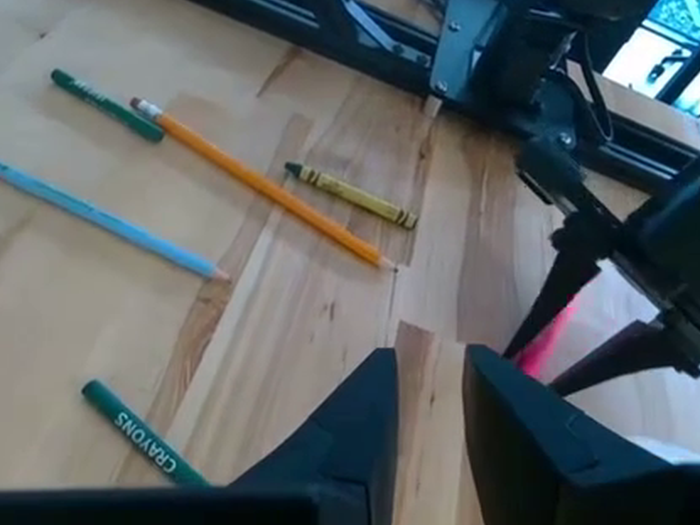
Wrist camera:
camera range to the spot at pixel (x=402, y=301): 31 centimeters
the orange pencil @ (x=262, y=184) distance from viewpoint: 32 centimeters
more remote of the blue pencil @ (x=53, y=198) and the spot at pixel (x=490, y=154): the spot at pixel (x=490, y=154)
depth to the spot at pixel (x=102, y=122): 32 centimeters
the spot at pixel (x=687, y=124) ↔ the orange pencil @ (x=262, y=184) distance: 46 centimeters
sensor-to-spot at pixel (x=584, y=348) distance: 32 centimeters
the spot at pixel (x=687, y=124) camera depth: 54 centimeters
